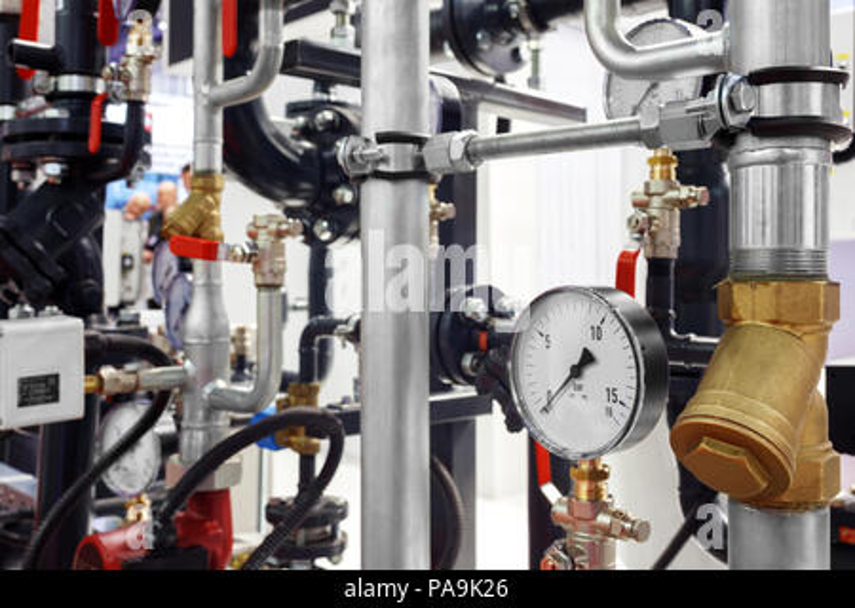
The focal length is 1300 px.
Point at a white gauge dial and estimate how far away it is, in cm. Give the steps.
Location: (588, 371)
Opposite edges: (578, 289), (597, 455)
Size in pixels = sqrt((597 - 578)^2 + (455 - 289)^2) = 167 px
Physical size ≈ 10.6 cm
Distance = focal length * physical size / size in pixels = 1300 * 10.6 / 167 = 82.5 cm
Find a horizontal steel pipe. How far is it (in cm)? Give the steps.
Location: (555, 141)
Opposite edges: (466, 151), (641, 130)
Size in pixels = sqrt((641 - 466)^2 + (151 - 130)^2) = 176 px
Physical size ≈ 10.9 cm
Distance = focal length * physical size / size in pixels = 1300 * 10.9 / 176 = 80.5 cm
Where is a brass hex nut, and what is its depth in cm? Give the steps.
Location: (779, 303)
Opposite edges: (719, 301), (838, 303)
Size in pixels = sqrt((838 - 719)^2 + (303 - 301)^2) = 119 px
Physical size ≈ 6.6 cm
Distance = focal length * physical size / size in pixels = 1300 * 6.6 / 119 = 72.1 cm
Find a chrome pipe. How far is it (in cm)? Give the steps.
Location: (204, 361)
Opposite edges: (198, 458), (209, 263)
Size in pixels = sqrt((209 - 198)^2 + (458 - 263)^2) = 195 px
Physical size ≈ 18.8 cm
Distance = focal length * physical size / size in pixels = 1300 * 18.8 / 195 = 125.3 cm
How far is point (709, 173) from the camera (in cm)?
107.9
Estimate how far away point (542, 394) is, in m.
0.852
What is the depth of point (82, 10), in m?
1.362
